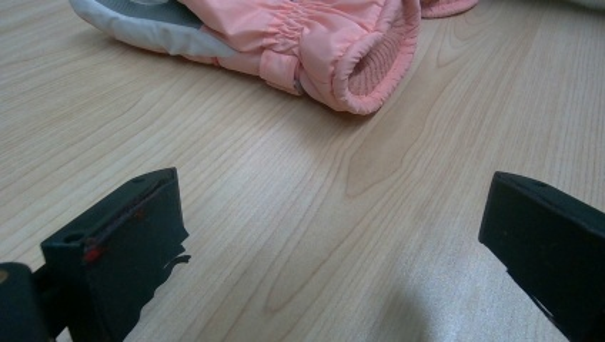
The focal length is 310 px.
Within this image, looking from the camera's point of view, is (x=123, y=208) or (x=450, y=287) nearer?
(x=123, y=208)

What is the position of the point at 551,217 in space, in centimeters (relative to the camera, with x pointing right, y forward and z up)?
(5.4, 6.7, -1.0)

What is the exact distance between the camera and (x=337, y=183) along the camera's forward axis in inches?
5.67

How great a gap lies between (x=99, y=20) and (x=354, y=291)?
0.707 feet

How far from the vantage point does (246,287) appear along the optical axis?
113 millimetres

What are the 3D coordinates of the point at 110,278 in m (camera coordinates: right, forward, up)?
(-0.039, 0.062, -0.022)

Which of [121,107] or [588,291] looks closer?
[588,291]

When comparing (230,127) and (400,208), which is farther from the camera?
(230,127)

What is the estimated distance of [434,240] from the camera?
127 millimetres

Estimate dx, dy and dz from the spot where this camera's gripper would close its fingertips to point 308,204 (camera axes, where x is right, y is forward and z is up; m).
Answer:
(-0.007, 0.022, -0.007)

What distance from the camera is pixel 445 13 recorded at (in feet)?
0.837

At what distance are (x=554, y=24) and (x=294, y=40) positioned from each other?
23.8 centimetres

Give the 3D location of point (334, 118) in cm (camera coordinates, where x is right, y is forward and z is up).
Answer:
(1.8, 17.2, 2.9)

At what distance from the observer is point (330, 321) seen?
10.6 cm

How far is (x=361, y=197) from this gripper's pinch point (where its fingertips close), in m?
0.031

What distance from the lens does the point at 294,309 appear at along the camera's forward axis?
108 millimetres

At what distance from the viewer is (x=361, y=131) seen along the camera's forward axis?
0.166 m

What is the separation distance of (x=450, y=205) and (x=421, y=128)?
0.050 metres

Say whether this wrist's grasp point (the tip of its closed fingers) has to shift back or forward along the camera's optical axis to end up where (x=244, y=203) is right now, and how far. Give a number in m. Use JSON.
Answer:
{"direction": "forward", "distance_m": 0.022}

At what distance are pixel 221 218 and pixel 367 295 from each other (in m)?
0.065

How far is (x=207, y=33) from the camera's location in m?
0.177

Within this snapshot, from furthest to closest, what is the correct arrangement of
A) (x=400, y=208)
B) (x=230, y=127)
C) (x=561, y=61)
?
1. (x=561, y=61)
2. (x=230, y=127)
3. (x=400, y=208)

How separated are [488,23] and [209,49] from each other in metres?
0.224

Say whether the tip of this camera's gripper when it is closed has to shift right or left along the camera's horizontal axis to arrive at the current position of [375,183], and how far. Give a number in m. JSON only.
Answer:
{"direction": "right", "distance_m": 0.025}

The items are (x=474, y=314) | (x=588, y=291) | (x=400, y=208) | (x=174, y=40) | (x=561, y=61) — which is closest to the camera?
(x=588, y=291)

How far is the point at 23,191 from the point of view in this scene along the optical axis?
0.135m

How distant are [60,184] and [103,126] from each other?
0.127 ft
